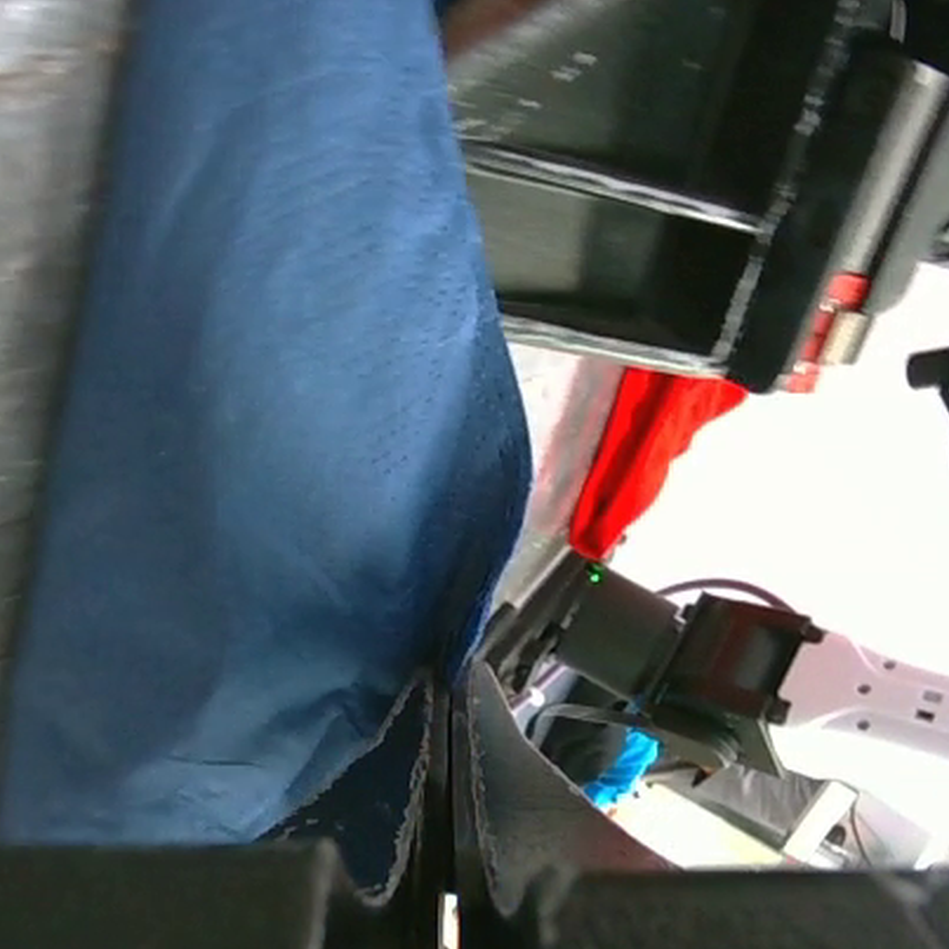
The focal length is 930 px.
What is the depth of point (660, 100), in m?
0.14
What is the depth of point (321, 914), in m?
0.04
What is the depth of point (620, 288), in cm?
15.0
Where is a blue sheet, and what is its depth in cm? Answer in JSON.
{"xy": [293, 467], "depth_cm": 11.9}
